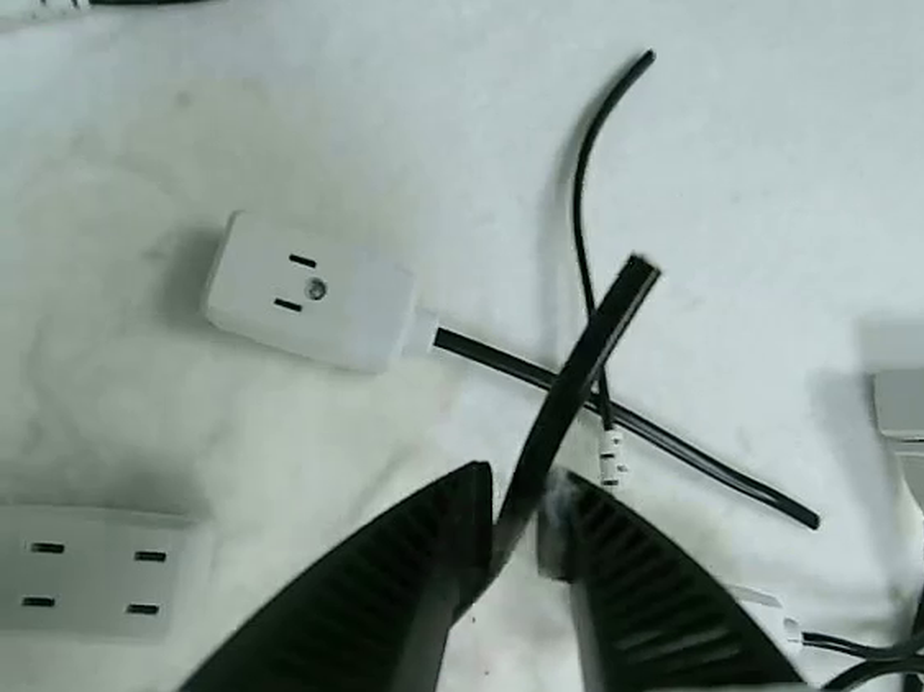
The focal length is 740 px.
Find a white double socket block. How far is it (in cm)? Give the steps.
Position in the image: (97, 568)
Edges: (98, 642), (108, 508)
Span in the image = sqrt((108 - 98)**2 + (642 - 508)**2) = 134 px
Actual span ~ 3.2 cm
Distance from the camera = focal length * actual span / span in the image = 740 * 3.2 / 134 = 17.7 cm
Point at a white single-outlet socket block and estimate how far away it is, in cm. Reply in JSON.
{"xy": [312, 297], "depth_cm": 19.5}
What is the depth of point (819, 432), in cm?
24.2
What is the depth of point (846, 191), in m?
0.259
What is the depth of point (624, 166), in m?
0.243
